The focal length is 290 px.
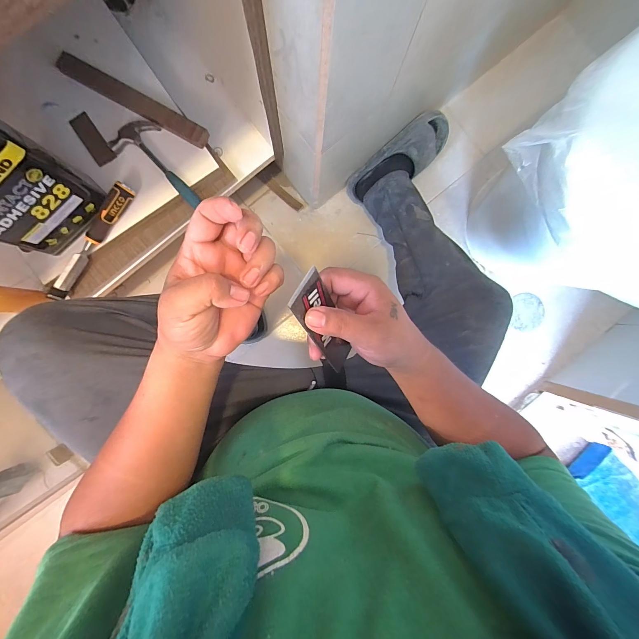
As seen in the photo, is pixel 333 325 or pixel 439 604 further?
pixel 333 325

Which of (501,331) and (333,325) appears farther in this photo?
(501,331)

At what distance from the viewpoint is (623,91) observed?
0.412m

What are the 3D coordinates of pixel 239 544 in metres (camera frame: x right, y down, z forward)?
(-0.046, 0.130, 0.169)

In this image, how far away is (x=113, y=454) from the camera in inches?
10.75

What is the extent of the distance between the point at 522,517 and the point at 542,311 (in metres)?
0.804

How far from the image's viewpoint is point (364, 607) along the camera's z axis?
0.571 feet

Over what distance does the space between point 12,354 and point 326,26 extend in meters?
0.491

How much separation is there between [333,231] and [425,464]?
66.9 centimetres

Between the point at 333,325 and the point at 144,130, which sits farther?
the point at 144,130

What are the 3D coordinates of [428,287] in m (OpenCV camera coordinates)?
(0.206, -0.061, 0.557)

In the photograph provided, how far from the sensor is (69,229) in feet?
1.869

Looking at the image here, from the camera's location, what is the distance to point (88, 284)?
627 millimetres

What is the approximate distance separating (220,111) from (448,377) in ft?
2.404

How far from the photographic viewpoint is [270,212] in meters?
0.812

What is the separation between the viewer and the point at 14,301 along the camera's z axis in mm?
550

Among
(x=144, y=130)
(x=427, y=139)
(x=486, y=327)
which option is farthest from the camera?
(x=427, y=139)

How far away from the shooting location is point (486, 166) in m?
0.817

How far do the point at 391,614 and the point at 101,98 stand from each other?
35.68 inches

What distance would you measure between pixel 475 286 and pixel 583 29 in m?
0.815

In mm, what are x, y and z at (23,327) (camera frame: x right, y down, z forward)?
(-343, 10, 340)

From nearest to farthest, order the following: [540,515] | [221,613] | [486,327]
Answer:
[221,613] → [540,515] → [486,327]

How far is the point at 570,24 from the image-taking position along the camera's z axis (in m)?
0.767
